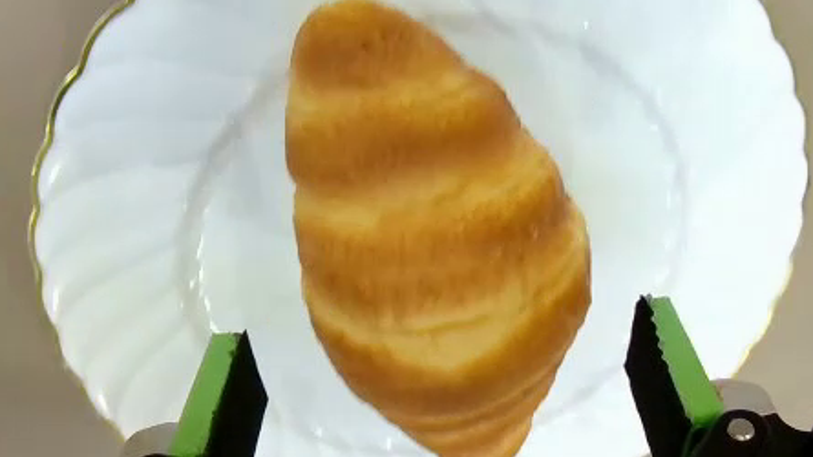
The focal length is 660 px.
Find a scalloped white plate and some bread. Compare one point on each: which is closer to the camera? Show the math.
Scalloped white plate: at (629, 46), depth ~ 15.7 cm
Bread: at (443, 231), depth ~ 13.1 cm
Depths: 13.1 < 15.7
Answer: bread
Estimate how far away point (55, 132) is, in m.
0.14
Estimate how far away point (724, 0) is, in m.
0.15
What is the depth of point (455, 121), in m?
0.13
